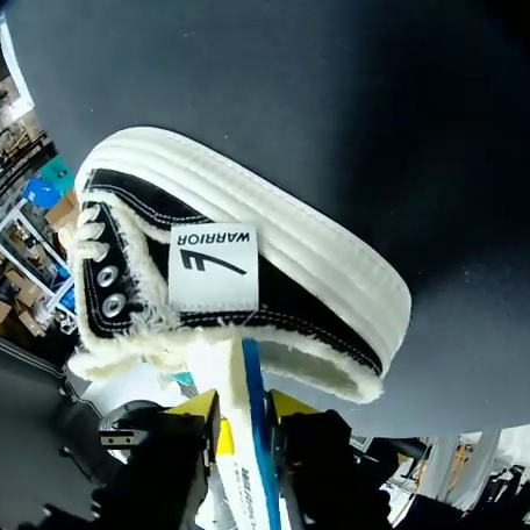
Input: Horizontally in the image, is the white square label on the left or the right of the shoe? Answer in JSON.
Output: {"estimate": "left"}
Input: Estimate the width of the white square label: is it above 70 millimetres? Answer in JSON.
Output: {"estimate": false}
